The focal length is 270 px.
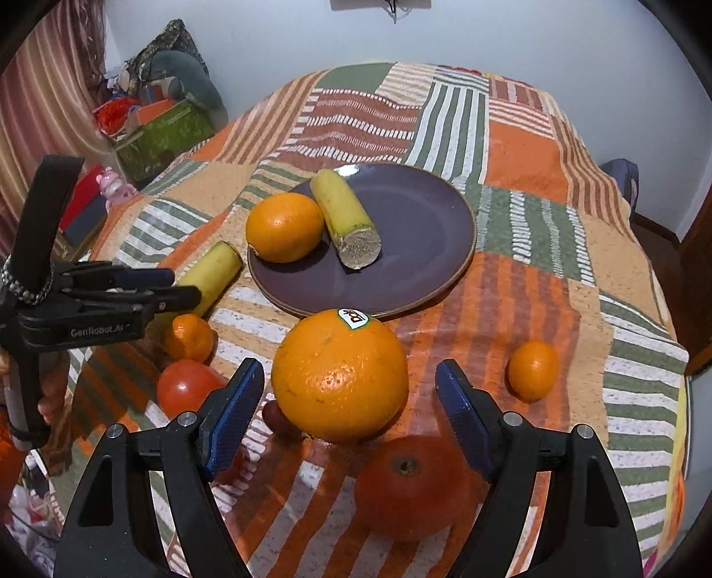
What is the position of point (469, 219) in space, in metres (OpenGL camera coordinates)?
(0.098, 0.061, -0.202)

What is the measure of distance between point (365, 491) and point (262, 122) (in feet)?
1.679

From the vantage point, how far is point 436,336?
158mm

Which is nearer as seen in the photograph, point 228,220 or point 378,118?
point 228,220

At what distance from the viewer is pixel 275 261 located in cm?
20.5

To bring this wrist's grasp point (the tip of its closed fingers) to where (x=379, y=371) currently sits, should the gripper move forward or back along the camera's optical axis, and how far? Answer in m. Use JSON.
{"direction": "back", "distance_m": 0.035}

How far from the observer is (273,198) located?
0.681ft

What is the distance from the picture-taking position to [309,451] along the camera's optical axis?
129 mm

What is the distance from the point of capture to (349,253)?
7.75 inches

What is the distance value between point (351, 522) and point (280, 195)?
226mm

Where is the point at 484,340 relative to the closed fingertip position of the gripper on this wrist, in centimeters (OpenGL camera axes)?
(8.2, 0.9, -2.2)

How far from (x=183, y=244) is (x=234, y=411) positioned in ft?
0.826

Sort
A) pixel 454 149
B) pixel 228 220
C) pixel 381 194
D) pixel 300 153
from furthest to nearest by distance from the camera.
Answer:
1. pixel 300 153
2. pixel 454 149
3. pixel 228 220
4. pixel 381 194

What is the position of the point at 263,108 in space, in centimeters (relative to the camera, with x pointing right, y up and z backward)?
(-15.3, 33.7, -39.6)

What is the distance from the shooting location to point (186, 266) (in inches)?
9.81

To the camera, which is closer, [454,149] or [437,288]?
[437,288]

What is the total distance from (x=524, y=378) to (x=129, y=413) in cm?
26.5

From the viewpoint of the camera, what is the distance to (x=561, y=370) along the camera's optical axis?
0.438ft

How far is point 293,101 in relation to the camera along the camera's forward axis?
390 millimetres

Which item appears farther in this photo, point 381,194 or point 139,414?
point 381,194

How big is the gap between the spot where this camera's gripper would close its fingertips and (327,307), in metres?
0.060

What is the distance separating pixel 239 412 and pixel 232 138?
0.478m

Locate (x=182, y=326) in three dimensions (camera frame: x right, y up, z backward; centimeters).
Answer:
(-11.3, -2.1, -16.3)

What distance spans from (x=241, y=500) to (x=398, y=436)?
93 mm

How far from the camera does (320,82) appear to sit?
15.09 inches

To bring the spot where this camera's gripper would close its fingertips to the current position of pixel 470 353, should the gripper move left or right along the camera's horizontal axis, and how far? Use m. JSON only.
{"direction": "right", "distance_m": 0.072}

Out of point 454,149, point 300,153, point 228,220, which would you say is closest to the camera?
point 228,220
